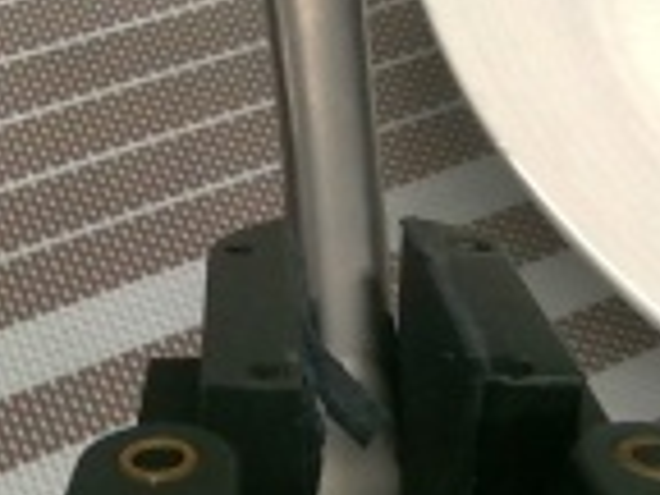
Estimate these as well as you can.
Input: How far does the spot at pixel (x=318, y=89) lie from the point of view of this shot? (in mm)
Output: 116
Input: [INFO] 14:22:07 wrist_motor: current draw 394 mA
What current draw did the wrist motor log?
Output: 394 mA
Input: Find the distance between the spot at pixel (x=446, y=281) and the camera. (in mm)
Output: 95
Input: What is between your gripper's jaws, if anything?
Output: A shiny, silvery metal bar.
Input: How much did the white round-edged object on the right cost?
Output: I can't tell its price from a photo.
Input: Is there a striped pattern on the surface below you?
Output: Yes, it's striped.
